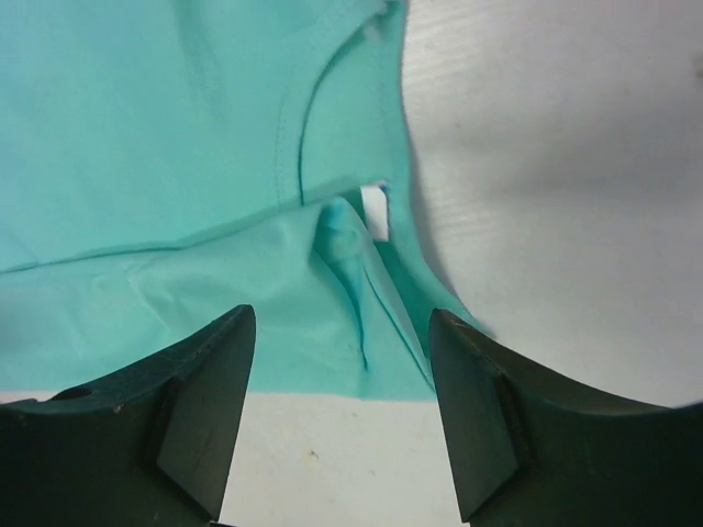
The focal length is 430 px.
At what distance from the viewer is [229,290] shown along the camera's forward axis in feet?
0.908

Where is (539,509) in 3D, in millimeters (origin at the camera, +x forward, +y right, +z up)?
(70, 31, -40)

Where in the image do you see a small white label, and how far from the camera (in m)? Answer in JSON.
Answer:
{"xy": [376, 209], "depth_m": 0.219}

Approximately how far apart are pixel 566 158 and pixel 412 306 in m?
0.104

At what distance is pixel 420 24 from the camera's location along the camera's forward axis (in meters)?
0.178

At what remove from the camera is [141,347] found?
0.334m

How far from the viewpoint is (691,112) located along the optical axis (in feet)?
0.526

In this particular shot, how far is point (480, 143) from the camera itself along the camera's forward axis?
19.0 cm

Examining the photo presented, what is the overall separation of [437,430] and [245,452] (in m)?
0.167

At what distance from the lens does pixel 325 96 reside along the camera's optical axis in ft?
0.668

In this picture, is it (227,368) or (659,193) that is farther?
(659,193)

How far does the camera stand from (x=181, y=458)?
0.084 metres

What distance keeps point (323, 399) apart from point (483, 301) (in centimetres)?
13.2

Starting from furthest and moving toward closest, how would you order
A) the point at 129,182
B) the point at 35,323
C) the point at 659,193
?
the point at 35,323
the point at 129,182
the point at 659,193

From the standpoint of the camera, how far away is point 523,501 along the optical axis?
0.238 ft

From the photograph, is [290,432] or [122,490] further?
[290,432]

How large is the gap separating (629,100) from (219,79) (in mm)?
185

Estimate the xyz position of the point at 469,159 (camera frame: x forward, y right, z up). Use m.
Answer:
(0.194, 0.054, 0.046)
